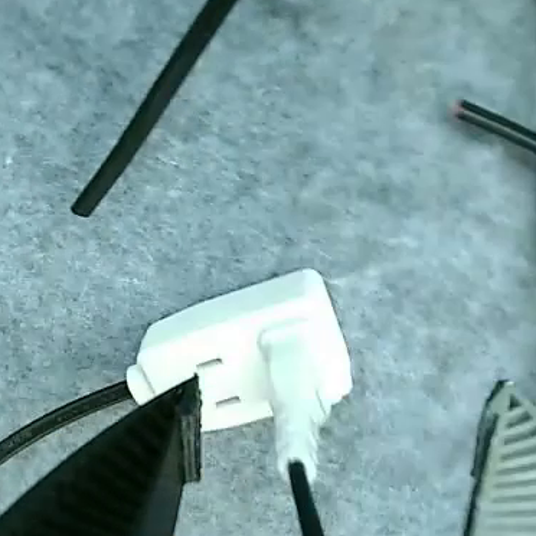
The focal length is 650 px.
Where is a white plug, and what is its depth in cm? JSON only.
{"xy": [218, 339], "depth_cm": 16.3}
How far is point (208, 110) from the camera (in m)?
0.15
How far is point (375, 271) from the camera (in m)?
0.17
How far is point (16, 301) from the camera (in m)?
0.18
